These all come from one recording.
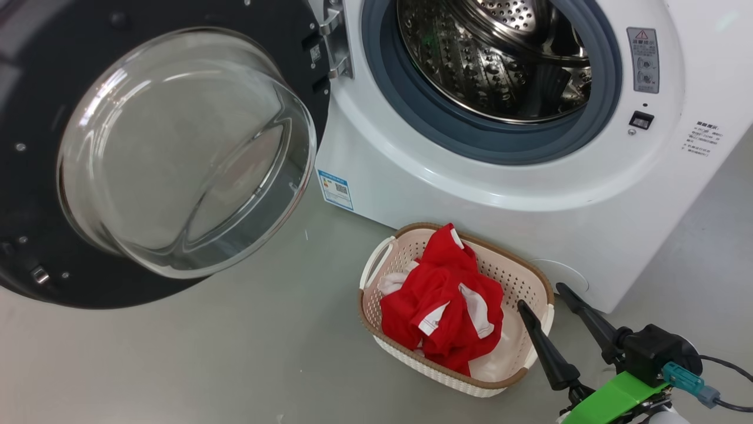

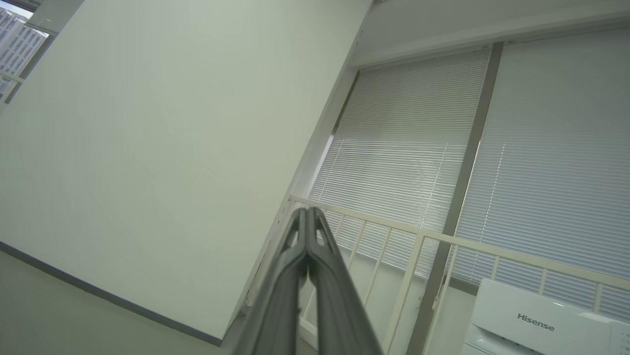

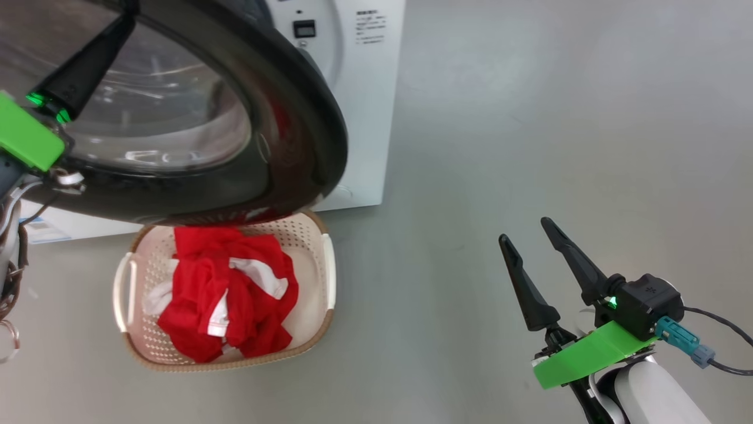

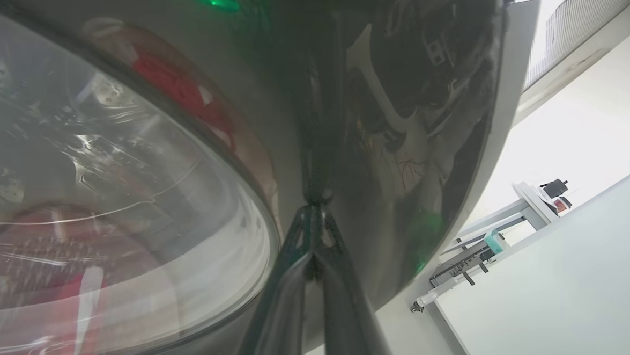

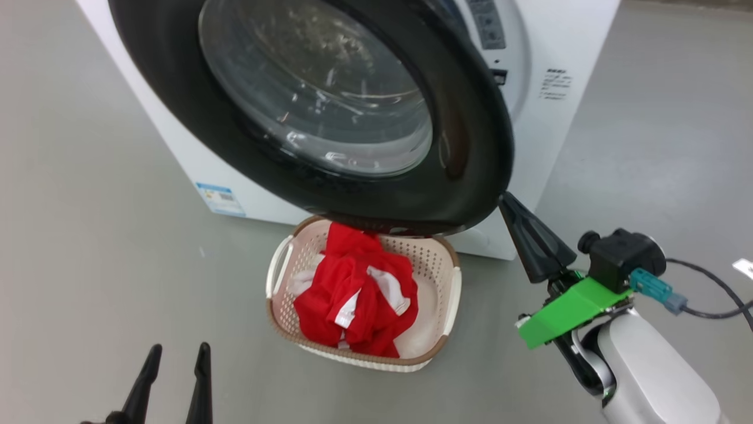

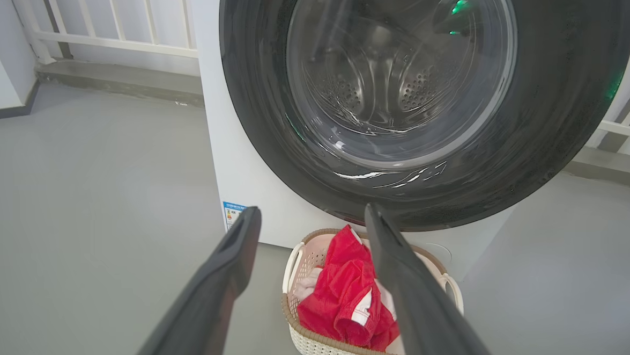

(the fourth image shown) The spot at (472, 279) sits 1.22 m from the camera.
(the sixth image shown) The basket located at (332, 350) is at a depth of 0.39 m.
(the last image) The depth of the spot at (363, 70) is 0.44 m.
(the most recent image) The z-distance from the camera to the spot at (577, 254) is 0.78 m.
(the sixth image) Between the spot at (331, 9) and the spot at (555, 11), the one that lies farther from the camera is the spot at (331, 9).
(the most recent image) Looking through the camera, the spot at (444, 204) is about 0.43 m away.
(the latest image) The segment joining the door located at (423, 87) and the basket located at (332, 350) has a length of 0.45 m.
